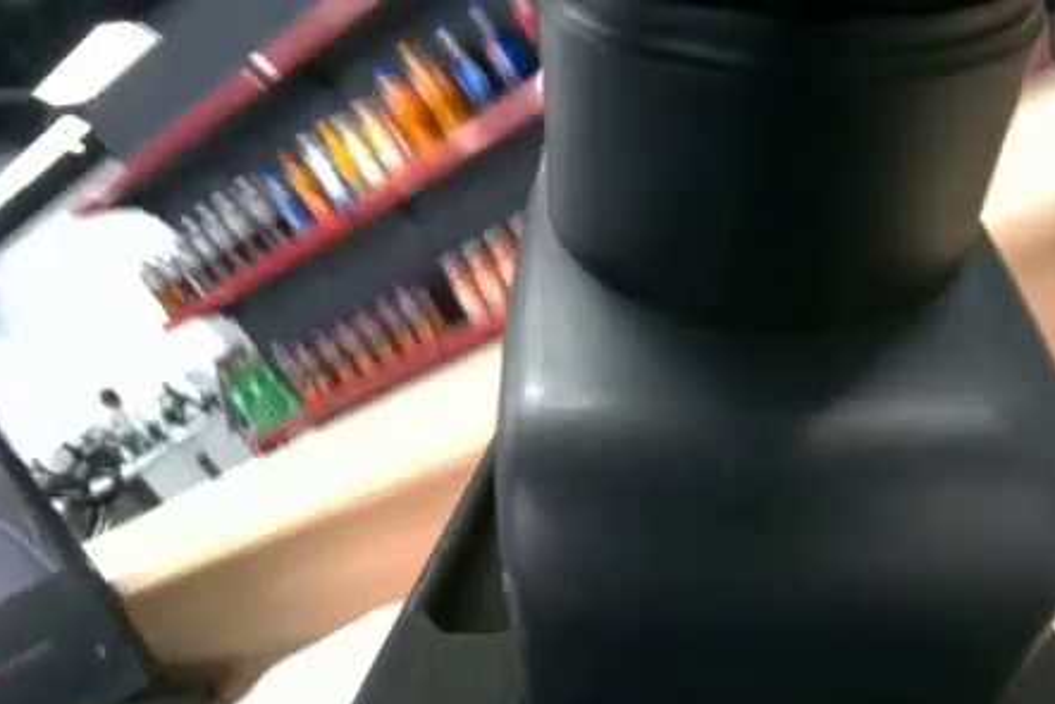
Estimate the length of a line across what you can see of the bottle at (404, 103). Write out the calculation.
Actual span ≈ 17.3 cm
Edges: (388, 75), (430, 149)
Apparent span = √((430 - 388)² + (149 - 75)²) = 85 px
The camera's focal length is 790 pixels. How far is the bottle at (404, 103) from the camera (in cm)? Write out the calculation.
Distance = focal length × actual span / apparent span = 790 × 17.3 / 85 = 160.8 cm
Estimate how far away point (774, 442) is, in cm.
5.0
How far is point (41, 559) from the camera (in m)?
0.525
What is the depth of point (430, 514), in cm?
57.4
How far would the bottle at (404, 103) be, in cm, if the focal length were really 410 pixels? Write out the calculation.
Distance = focal length × actual span / apparent span = 410 × 17.3 / 85 = 83.4 cm
